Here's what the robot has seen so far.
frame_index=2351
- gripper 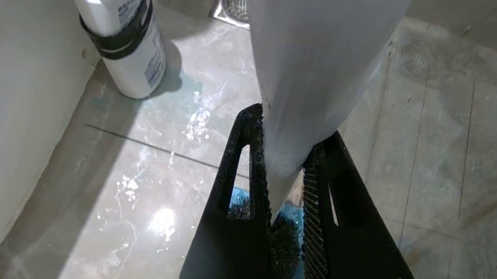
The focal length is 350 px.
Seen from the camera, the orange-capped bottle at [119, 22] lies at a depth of 14 inches.
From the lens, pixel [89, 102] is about 20 inches away.
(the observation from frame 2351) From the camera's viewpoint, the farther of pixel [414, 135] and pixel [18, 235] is pixel [414, 135].
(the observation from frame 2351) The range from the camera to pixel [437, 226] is 20 inches.
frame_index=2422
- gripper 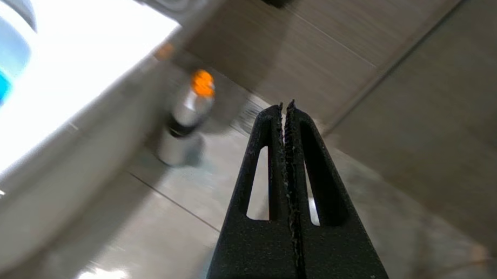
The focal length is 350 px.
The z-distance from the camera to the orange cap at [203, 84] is 22 inches.
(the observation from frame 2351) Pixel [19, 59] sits 14 inches from the camera.
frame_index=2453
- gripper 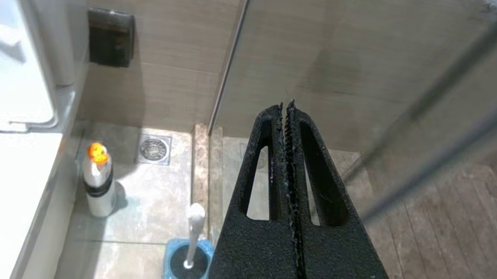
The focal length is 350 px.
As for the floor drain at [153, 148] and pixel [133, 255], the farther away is the floor drain at [153, 148].
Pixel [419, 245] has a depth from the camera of 44 inches.
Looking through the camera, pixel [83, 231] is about 34 inches away.
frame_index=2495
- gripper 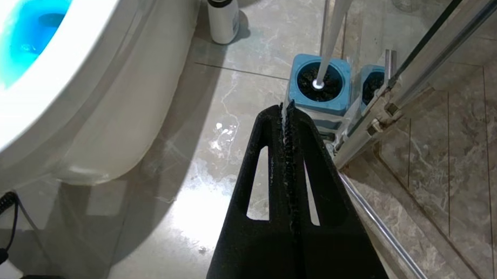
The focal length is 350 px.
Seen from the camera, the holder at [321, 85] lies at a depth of 23 inches.
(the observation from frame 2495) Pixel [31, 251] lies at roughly 25 inches from the camera.
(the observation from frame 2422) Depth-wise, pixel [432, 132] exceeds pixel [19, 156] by 18 inches.
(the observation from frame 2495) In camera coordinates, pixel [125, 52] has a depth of 17 inches.
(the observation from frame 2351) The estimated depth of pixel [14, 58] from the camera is 14 inches.
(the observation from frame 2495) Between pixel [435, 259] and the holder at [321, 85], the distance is 15 inches.
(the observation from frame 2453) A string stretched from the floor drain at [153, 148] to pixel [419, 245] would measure 35 inches.
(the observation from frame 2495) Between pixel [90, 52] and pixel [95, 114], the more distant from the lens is pixel [95, 114].
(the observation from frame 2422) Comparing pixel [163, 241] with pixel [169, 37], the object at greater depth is pixel [163, 241].
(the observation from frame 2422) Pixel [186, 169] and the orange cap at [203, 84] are 11 inches apart.
